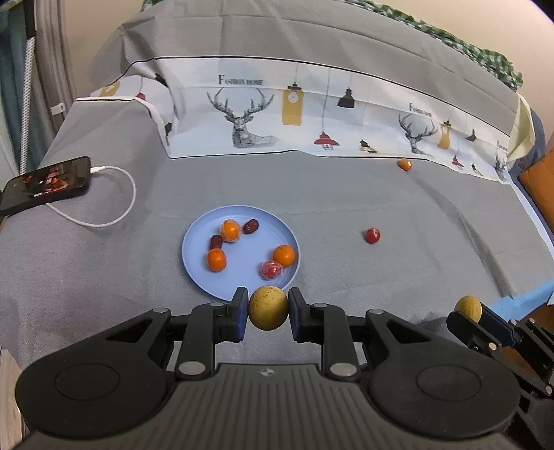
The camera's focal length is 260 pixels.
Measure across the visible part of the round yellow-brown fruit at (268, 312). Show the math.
Physical size ≈ 2.4 cm
Endpoints: (268, 285), (268, 330)
Size in pixels = 330 - 285 = 45 px
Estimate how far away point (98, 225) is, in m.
0.270
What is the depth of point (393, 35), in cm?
55.5
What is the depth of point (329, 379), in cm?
5.6
